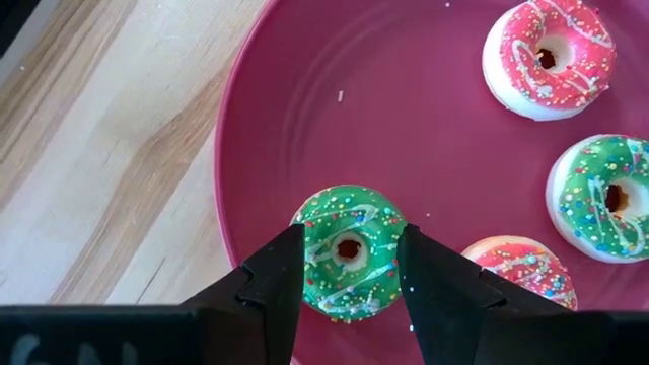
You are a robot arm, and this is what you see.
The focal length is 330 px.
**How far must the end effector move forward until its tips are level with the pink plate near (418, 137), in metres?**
About 0.040 metres, forward only.

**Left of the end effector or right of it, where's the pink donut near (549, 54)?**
Right, no doubt.

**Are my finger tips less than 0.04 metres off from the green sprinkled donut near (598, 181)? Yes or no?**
No.

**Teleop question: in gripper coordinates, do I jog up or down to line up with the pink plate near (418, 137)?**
The gripper should go up.

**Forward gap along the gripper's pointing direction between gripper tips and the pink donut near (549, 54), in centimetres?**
Roughly 4.5 centimetres.

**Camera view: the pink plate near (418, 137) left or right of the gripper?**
Right.

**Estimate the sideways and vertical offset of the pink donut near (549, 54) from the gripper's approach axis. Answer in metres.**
Move the gripper 0.080 metres to the right and 0.060 metres up.

